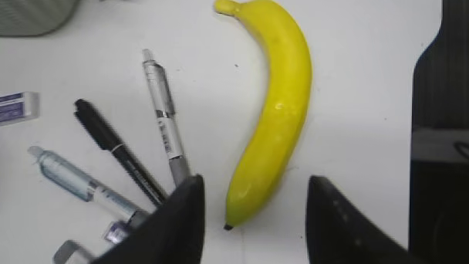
Query: Would a rule saying the gripper must be to the right of the eraser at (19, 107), in the camera's view, be satisfied?
a. yes
b. no
Result: a
Query: Would the eraser survive a crop that discards the right half of the image?
a. yes
b. no
Result: a
